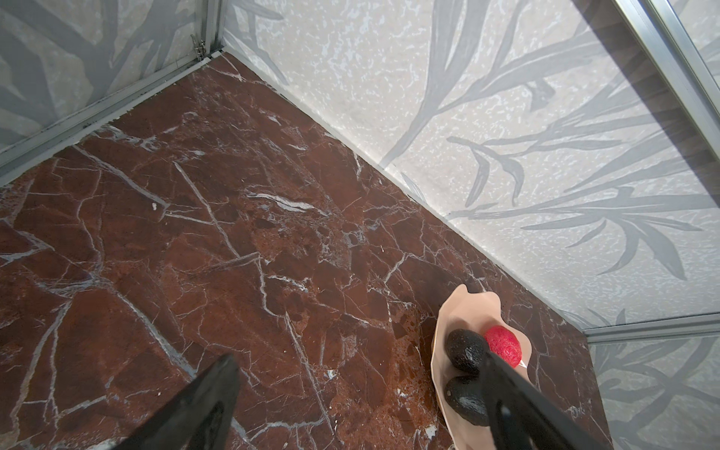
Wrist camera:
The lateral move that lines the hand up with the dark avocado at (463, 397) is 14.9 cm right.
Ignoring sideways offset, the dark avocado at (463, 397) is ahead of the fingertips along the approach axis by 15.2 cm.
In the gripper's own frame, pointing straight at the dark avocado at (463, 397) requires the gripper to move down.
